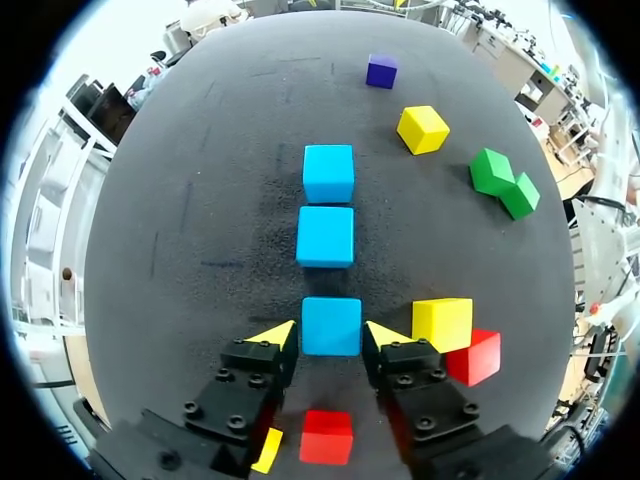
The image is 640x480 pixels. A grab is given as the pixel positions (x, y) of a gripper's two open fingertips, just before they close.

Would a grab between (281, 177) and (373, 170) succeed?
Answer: Yes

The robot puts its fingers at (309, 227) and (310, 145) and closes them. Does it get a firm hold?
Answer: No

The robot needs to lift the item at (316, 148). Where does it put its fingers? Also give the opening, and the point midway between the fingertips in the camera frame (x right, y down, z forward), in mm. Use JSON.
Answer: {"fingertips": [[291, 182], [364, 181]], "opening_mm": 52, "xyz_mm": [-1, -45, 144]}

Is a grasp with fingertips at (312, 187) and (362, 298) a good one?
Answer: No

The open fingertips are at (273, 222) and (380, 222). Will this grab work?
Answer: Yes

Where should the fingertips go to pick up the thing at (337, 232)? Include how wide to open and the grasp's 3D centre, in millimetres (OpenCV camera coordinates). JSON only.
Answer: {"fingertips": [[286, 242], [367, 244]], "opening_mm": 52, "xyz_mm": [-2, -1, 134]}

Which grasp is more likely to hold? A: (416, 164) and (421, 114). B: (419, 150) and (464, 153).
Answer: A

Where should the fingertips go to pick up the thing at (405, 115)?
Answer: [[400, 110], [436, 168]]

